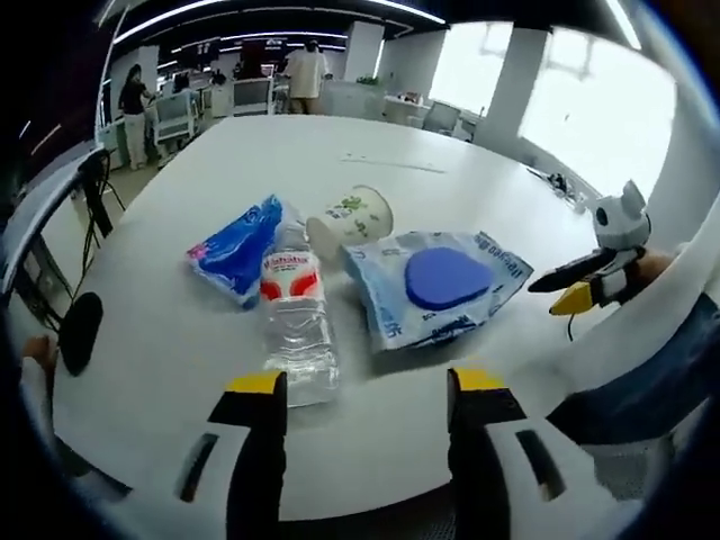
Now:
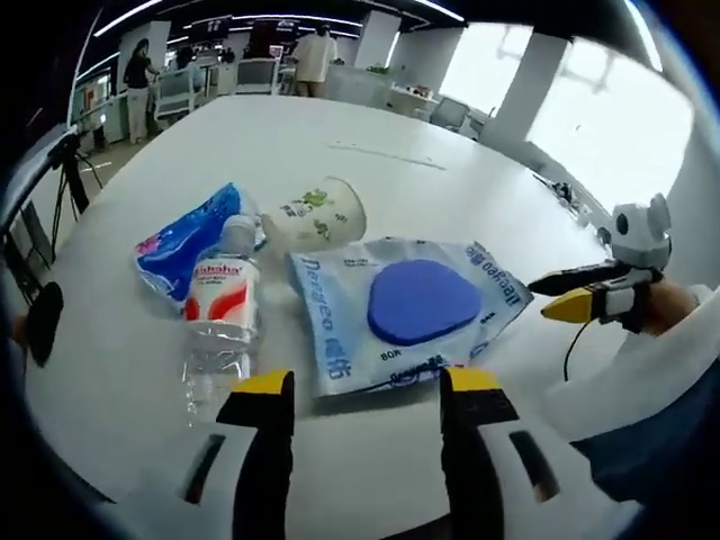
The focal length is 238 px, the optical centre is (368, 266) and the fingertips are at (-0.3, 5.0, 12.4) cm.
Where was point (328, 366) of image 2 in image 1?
[384, 328]
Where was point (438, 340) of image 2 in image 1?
[462, 305]
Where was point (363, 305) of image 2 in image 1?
[402, 282]
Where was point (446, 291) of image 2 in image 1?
[462, 270]
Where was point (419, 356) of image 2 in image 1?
[450, 316]
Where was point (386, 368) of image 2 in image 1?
[428, 326]
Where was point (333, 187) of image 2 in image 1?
[364, 193]
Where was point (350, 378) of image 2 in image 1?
[402, 336]
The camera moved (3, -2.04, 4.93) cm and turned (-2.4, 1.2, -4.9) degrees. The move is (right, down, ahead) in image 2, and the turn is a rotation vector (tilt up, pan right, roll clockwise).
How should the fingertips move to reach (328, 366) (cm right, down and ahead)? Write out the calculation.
In image 1: (384, 328)
Lens distortion: too large to triangulate
Depth ≈ 13.4 cm
Right of the camera ≈ -2.4 cm
Down from the camera ≈ 6.0 cm
Offset = (right, down, depth) - fingertips = (-2.4, 6.0, 13.4) - (-0.3, 5.0, 12.4) = (-2.1, 1.0, 1.0) cm
Between the fingers? maybe
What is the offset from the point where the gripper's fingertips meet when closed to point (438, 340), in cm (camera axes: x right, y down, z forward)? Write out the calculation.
In image 1: (462, 305)
Lens distortion: small
With the camera's turn undone = (462, 305) rotated by (2.4, -1.2, 4.9) degrees = (453, 302)
Shift in y = 302 - 340 = -38 px
Pixels from centre = 302 - 266 = 36 px
Depth = (focal length · move down - pixels from centre · move ahead) / shift = (238 · (-2.04) - 36 · 4.93) / (-38) = (-485.52 - 177.48) / (-38) = -663 / (-38) = 17.4 cm
Right of the camera ≈ 5.4 cm
Down from the camera ≈ 5.7 cm
Offset = (right, down, depth) - fingertips = (5.4, 5.7, 17.4) - (-0.3, 5.0, 12.4) = (5.7, 0.7, 5.0) cm
Between the fingers? no
